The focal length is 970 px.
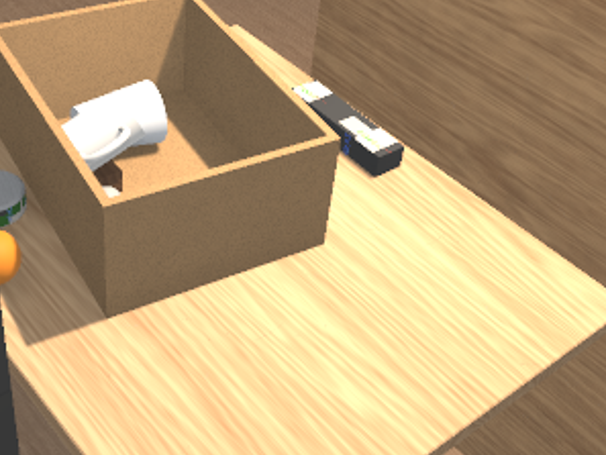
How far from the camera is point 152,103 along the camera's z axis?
1.311 metres

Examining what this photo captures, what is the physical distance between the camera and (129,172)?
51.99 inches

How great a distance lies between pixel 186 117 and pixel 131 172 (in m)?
0.154

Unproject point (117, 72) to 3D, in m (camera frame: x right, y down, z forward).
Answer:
(-0.272, -0.227, 1.396)

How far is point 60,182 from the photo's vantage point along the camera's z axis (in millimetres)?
1134

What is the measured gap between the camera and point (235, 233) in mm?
1150

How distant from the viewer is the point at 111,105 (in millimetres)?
1206

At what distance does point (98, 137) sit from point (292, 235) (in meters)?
0.271

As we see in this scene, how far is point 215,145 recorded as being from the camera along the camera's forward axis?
4.546 feet

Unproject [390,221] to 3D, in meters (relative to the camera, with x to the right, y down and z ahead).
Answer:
(0.117, -0.010, 1.307)

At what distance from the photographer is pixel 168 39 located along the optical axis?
1409mm

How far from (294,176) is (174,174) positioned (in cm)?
24.9

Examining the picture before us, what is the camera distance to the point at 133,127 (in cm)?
121.1

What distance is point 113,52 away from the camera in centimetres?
137.0

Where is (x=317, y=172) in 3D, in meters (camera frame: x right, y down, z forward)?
(0.016, -0.068, 1.161)
